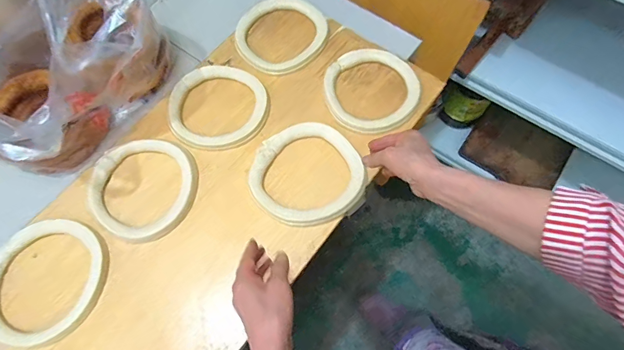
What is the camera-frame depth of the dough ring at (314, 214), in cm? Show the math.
Edge pixels: (248, 176), (367, 176)
True span parallel to the image plane: about 20.0 cm
Span in the image = 367 - 248 = 119 px
Focal length: about 380 px
Distance from the camera = focal length * true span / span in the image = 380 * 20.0 / 119 = 63.9 cm
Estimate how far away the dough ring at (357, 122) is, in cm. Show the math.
Edge pixels: (324, 91), (421, 91)
True span parallel to the image plane: about 17.7 cm
Span in the image = 421 - 324 = 97 px
Distance from the camera = focal length * true span / span in the image = 380 * 17.7 / 97 = 69.3 cm
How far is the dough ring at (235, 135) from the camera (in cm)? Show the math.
Edge pixels: (168, 106), (269, 106)
True span parallel to the image plane: about 18.2 cm
Span in the image = 269 - 168 = 101 px
Distance from the camera = focal length * true span / span in the image = 380 * 18.2 / 101 = 68.5 cm
